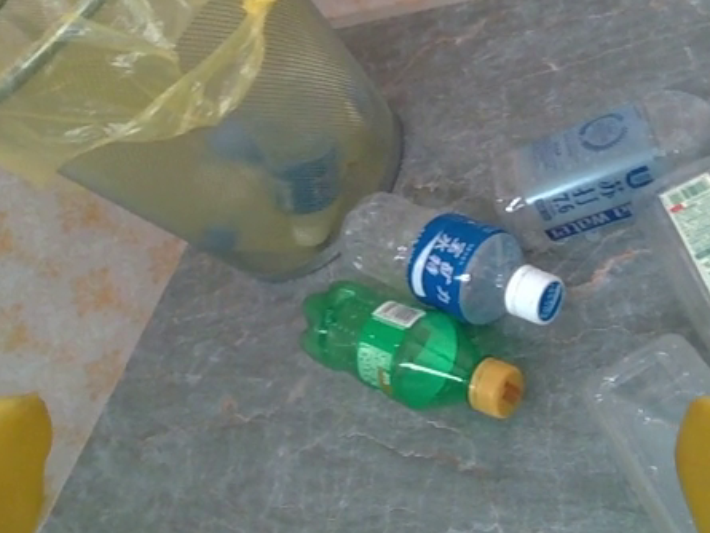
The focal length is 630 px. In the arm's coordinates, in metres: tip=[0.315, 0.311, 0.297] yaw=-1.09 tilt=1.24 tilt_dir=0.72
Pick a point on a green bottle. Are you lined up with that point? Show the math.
Green bottle: pixel (406, 350)
Where the gripper would land if lowered vertically: below the image
Error right in the image ≈ -0.121 m
Error up in the image ≈ 0.136 m
Image right, in the arm's axes = (cos(yaw), sin(yaw)) = (cos(-1.09), sin(-1.09)) = (0.462, -0.887)
Image up, in the arm's axes = (-sin(yaw), cos(yaw)) = (0.887, 0.462)
Move = error right × image right + error up × image up = -0.121 × (0.462, -0.887) + 0.136 × (0.887, 0.462) = (0.065, 0.170) m
Goal = tip + move = (0.315, 0.311) + (0.065, 0.170) = (0.380, 0.481) m
Distance to move = √(0.065² + 0.170²) = 0.182 m
Lined up (within 0.02 m)? 0.182 ≥ 0.02, so no
